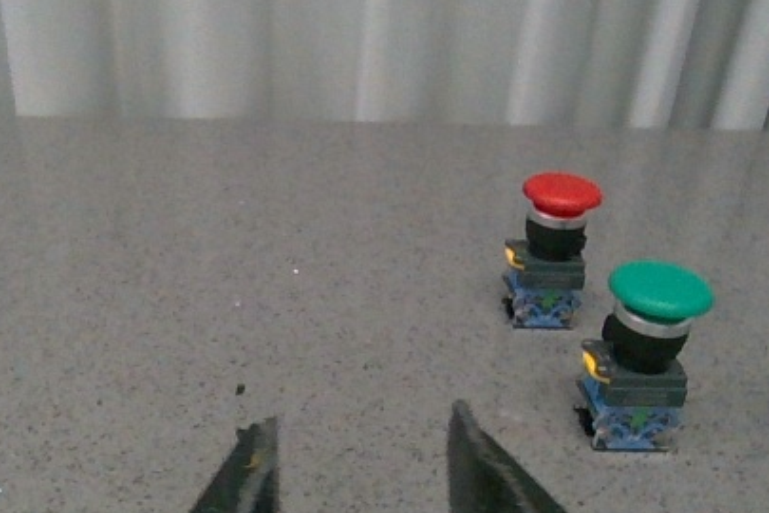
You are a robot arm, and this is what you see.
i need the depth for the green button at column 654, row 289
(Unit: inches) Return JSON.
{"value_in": 11.6}
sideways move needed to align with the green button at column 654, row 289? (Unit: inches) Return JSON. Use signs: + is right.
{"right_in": 5.4}
